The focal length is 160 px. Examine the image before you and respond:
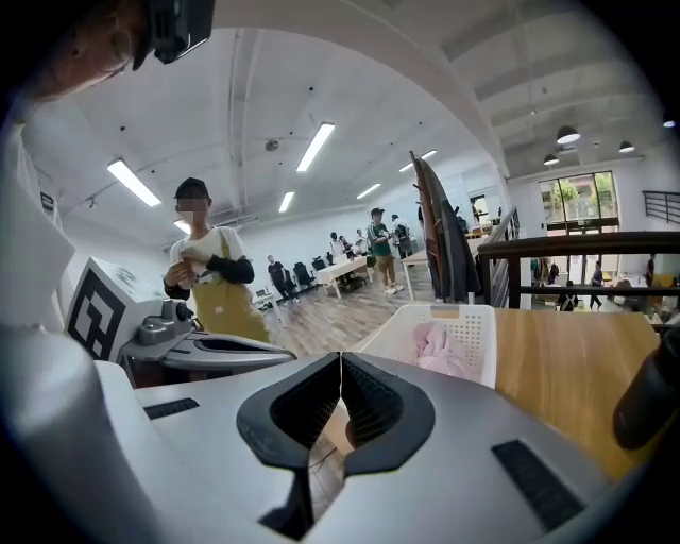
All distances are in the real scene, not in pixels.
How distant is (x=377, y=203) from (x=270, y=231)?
159.81 inches

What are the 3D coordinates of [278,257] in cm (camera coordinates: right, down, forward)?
(-202.1, -52.2, 502.7)

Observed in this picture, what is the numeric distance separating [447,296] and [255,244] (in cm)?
516.2

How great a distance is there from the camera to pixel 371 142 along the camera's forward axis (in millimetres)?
3388

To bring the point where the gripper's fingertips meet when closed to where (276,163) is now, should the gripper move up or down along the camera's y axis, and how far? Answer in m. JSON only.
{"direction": "up", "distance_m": 2.631}

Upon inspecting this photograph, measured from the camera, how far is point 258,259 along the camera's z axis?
473.6cm

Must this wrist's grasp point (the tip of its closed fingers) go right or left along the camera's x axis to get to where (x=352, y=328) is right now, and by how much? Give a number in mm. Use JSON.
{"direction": "right", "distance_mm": 177}

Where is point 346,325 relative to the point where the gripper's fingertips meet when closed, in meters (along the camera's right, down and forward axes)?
(0.106, 0.758, 2.307)

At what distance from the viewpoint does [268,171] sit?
10.915 feet

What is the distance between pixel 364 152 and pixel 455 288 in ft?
14.57

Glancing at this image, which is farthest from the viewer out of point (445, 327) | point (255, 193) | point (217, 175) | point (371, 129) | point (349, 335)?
point (255, 193)

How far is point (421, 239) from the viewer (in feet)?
17.09

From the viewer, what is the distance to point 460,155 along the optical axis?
3.39 m

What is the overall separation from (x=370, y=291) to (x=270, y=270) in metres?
3.17

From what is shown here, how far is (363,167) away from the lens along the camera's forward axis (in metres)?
4.66

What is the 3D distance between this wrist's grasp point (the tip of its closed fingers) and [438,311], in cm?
40.5

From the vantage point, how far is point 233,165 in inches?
91.11

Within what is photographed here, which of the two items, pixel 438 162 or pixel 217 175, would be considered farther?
pixel 438 162

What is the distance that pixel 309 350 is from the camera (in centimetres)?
204.3

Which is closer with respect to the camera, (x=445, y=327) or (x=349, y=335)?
(x=445, y=327)

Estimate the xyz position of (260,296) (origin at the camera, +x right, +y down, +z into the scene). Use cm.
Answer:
(-160.2, 47.1, 300.1)

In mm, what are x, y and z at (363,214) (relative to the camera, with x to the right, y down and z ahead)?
(915, -2335, 6004)

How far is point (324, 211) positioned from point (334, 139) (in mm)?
2782

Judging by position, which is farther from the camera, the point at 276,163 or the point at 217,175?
the point at 276,163

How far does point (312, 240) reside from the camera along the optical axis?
18.032 feet

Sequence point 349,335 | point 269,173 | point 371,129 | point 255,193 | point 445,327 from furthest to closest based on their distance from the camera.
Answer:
point 255,193, point 269,173, point 371,129, point 349,335, point 445,327

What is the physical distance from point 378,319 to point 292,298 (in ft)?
11.10
